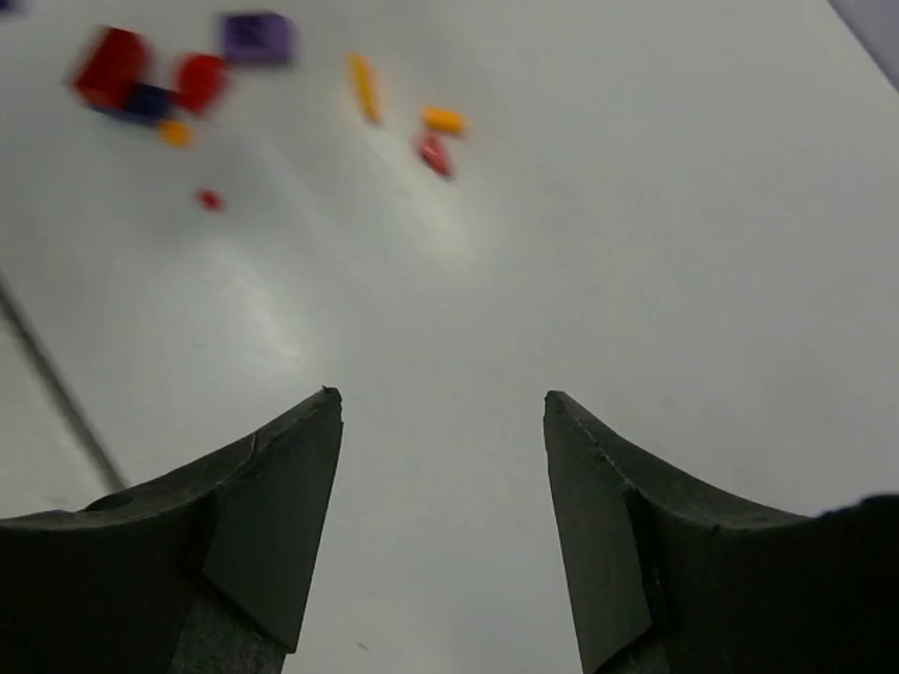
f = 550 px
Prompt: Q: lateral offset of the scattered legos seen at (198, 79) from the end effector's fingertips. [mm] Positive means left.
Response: 214

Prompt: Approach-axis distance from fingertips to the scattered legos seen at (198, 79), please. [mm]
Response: 366

